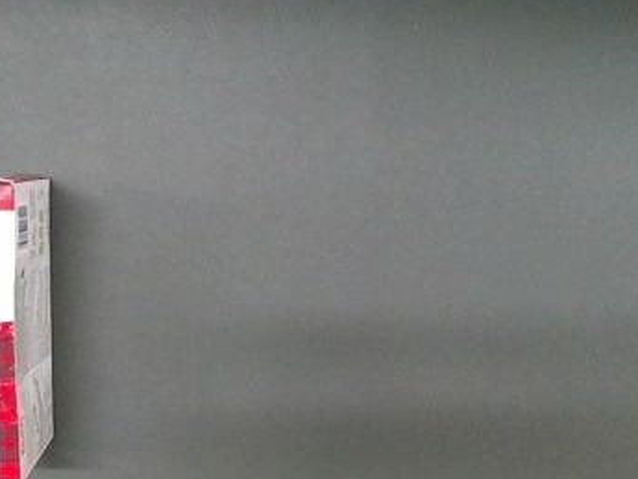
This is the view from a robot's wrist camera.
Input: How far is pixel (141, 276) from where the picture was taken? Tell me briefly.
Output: About 52 centimeters from the camera.
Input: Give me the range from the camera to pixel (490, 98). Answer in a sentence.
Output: The camera is 54 centimeters from pixel (490, 98).
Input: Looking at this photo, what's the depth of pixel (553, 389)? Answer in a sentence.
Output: It's about 57 centimeters away.
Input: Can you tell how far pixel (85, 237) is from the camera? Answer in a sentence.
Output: Pixel (85, 237) sits about 51 centimeters away.
